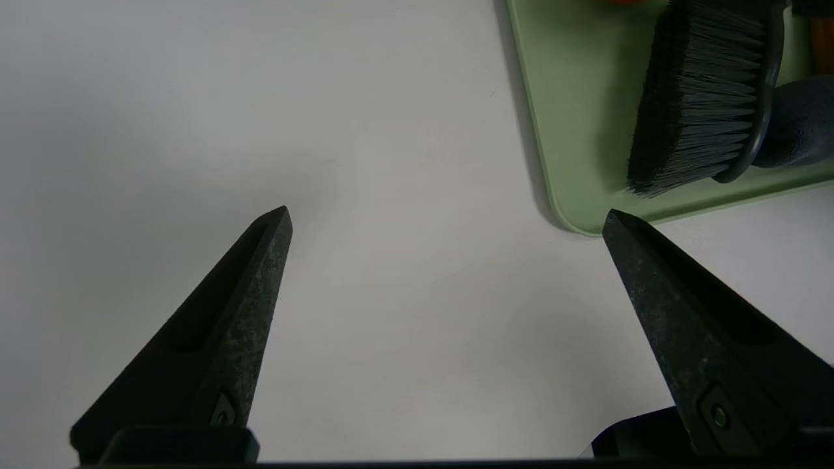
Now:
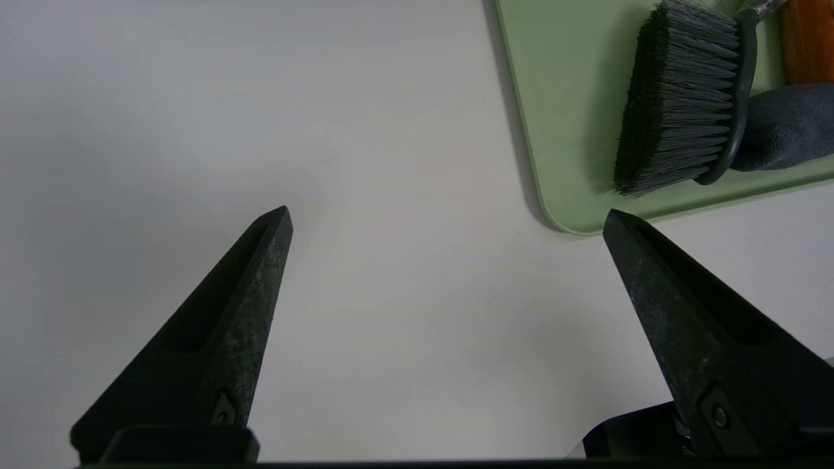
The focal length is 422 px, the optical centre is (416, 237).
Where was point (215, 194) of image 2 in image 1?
[213, 197]
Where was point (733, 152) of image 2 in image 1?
[755, 149]
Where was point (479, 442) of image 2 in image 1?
[486, 446]
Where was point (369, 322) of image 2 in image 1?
[374, 327]
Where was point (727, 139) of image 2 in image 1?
[749, 136]
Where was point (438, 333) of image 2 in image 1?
[444, 338]
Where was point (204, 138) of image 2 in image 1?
[200, 138]
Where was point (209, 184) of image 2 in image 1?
[206, 187]
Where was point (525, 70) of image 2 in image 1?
[535, 61]
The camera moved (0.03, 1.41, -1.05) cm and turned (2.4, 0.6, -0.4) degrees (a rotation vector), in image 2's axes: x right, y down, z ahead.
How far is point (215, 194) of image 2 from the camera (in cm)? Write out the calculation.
Same point in image 1: (213, 197)
Lens distortion: small
Without the rotation = (213, 197) rotated by (-2.4, -0.6, 0.4) degrees = (208, 213)
Parallax in y = 213 - 194 = 19 px
Pixels from centre = 213 - 237 = -24 px
Depth = (focal length * move down - pixels from centre * move ahead) / parallax = (422 * 1.41 - (-24) * (-1.05)) / 19 = (595.02 - 25.2) / 19 = 569.82 / 19 = 30.0 cm
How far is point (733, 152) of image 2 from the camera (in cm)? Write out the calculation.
Same point in image 1: (755, 149)
Lens distortion: small
Without the rotation = (755, 149) rotated by (-2.4, -0.6, 0.4) degrees = (746, 170)
Parallax in y = 170 - 152 = 18 px
Pixels from centre = 170 - 237 = -67 px
Depth = (focal length * move down - pixels from centre * move ahead) / parallax = (422 * 1.41 - (-67) * (-1.05)) / 18 = (595.02 - 70.35) / 18 = 524.67 / 18 = 29.1 cm
